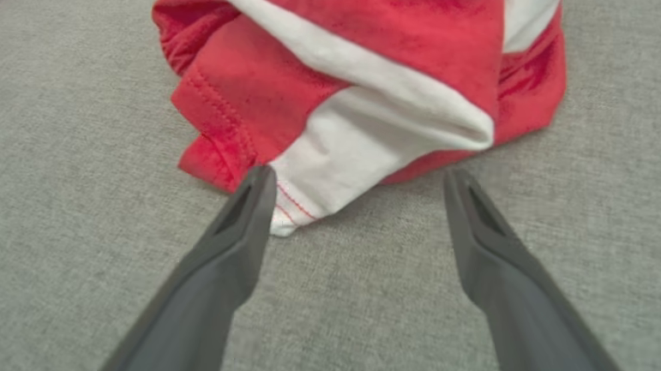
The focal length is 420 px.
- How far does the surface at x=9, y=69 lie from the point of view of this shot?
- Depth: 246 mm.
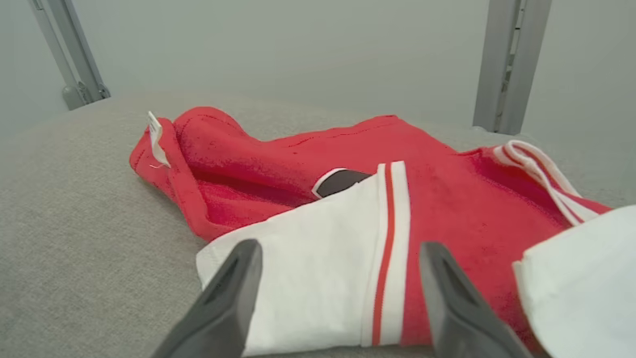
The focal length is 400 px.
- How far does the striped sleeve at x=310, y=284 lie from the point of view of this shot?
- Depth: 191 mm.
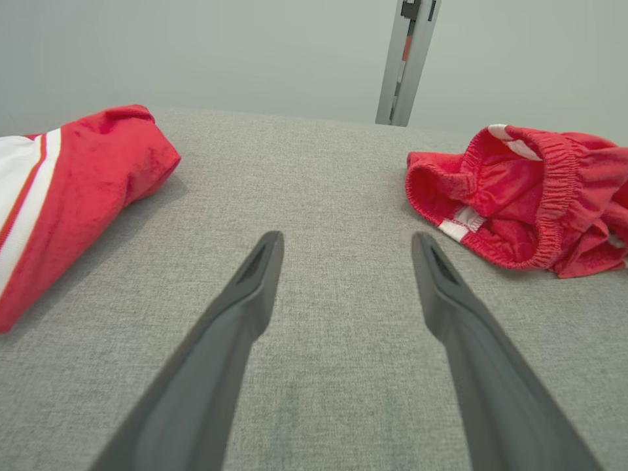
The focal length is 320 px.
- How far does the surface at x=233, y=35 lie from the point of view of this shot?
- Depth: 591 mm.
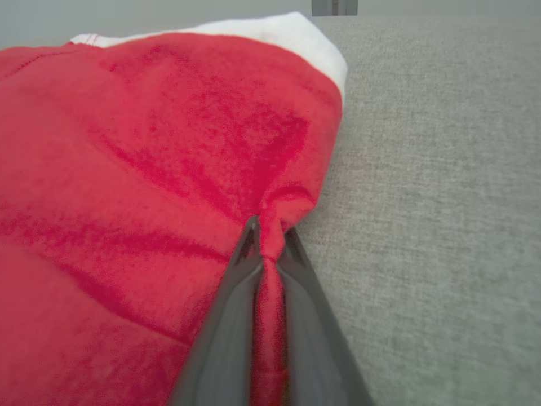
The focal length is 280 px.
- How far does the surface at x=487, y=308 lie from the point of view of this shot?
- Depth: 76 mm.
